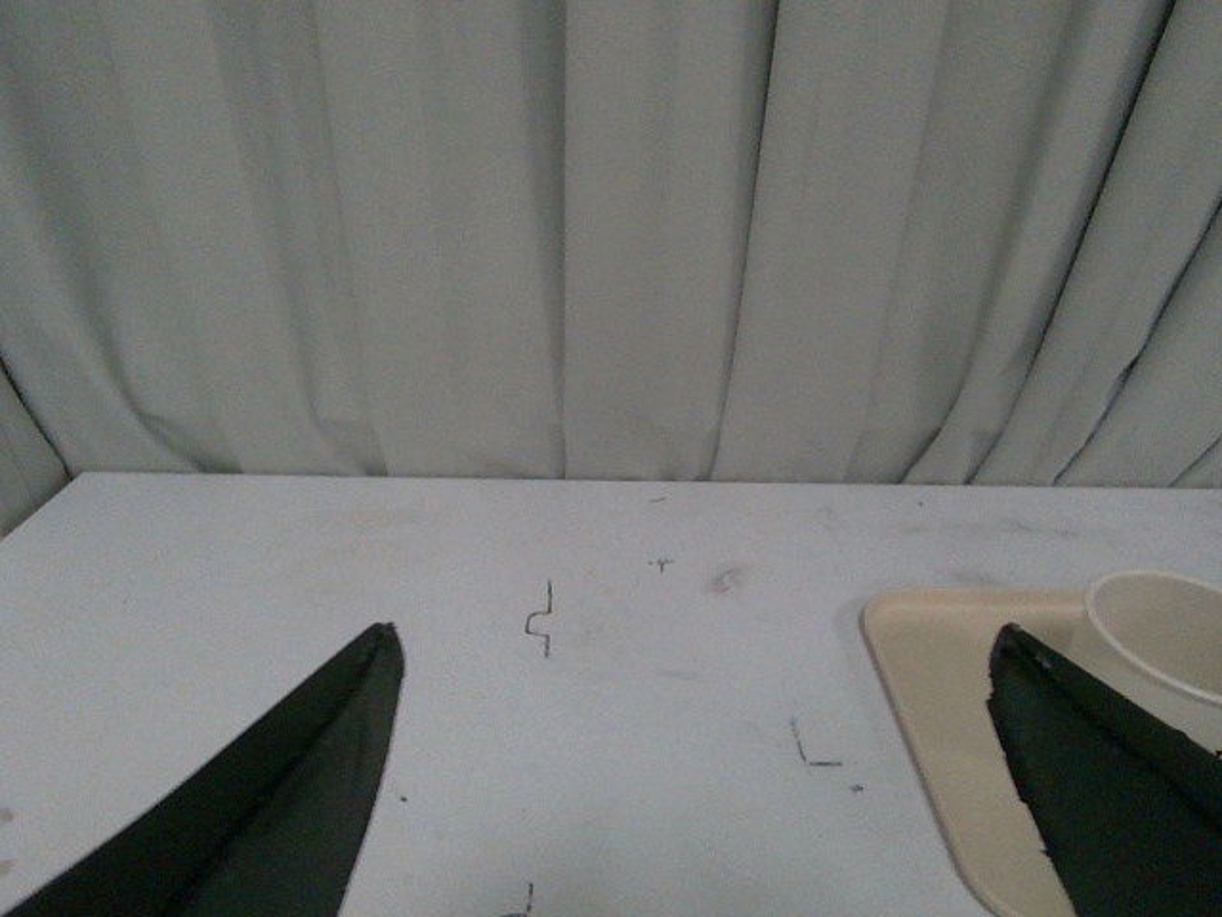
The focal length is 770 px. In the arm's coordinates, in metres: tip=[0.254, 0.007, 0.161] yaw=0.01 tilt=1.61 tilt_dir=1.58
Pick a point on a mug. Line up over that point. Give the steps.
Mug: at (1163, 633)
Where the gripper would land: below the picture
Error right in the picture ≈ 0.299 m
Error up in the picture ≈ 0.239 m
Picture right, in the arm's axes = (cos(yaw), sin(yaw)) = (cos(0.01), sin(0.01)) = (1.000, 0.010)
Picture up, in the arm's axes = (-sin(yaw), cos(yaw)) = (-0.010, 1.000)
Move = error right × picture right + error up × picture up = 0.299 × (1.000, 0.010) + 0.239 × (-0.010, 1.000) = (0.297, 0.242) m
New position = tip + move = (0.254, 0.007) + (0.297, 0.242) = (0.551, 0.249) m
Distance to move = √(0.297² + 0.242²) = 0.383 m
Lined up already (within 0.02 m)? 0.383 ≥ 0.02, so no
